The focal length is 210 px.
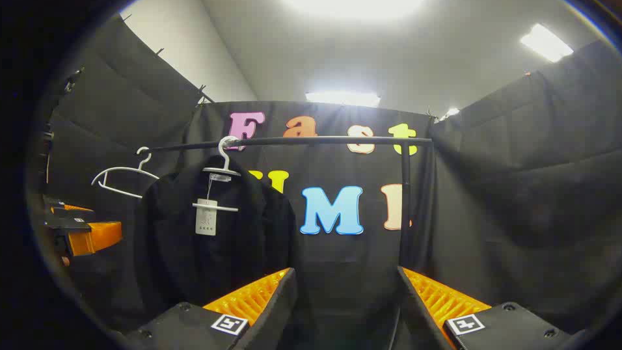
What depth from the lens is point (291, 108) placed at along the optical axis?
1.396 meters

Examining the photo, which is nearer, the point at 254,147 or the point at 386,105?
the point at 254,147

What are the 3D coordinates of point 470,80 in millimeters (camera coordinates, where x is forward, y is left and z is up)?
(1836, -1958, 1440)

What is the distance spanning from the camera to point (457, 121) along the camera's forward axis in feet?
3.170

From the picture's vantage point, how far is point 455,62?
1.655 m

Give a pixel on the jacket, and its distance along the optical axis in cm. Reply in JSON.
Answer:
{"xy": [216, 249], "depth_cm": 45.7}

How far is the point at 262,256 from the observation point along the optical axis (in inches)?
19.04

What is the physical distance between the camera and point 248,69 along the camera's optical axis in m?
2.269

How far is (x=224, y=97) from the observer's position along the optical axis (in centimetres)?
216.1

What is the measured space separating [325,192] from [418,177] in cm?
56.9

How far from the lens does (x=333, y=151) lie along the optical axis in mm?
1259

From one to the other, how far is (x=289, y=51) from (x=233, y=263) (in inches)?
93.28

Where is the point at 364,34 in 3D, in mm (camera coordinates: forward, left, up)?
(1635, -453, 1648)

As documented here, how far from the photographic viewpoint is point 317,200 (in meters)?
1.158

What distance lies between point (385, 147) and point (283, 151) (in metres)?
0.639

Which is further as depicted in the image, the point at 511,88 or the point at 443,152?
the point at 443,152

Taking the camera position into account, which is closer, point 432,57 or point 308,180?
point 308,180

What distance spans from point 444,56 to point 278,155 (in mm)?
2195
